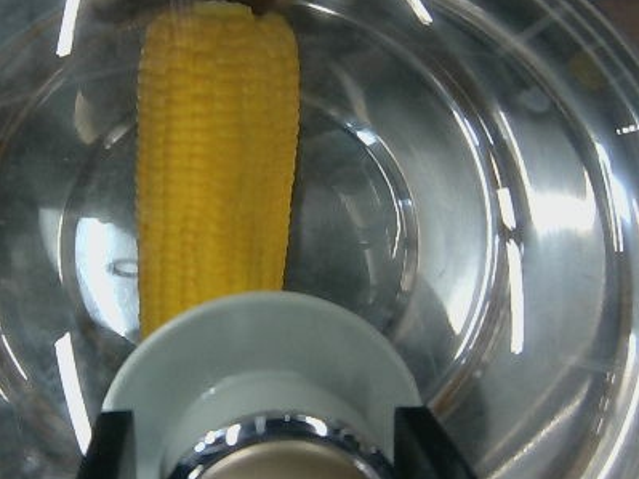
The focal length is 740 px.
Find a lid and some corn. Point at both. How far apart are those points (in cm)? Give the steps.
Lid: at (500, 204), depth ≈ 25.9 cm
Corn: at (220, 68), depth ≈ 21.5 cm
Gap across the image ≈ 10.7 cm
Depth gap = 25.9 − 21.5 = 4.4 cm
Total distance = √(gap across the image² + depth gap²) = √(10.7² + 4.4²) = 11.6 cm
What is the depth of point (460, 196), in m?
0.271
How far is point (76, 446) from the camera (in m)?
0.270
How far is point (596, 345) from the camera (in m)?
0.219
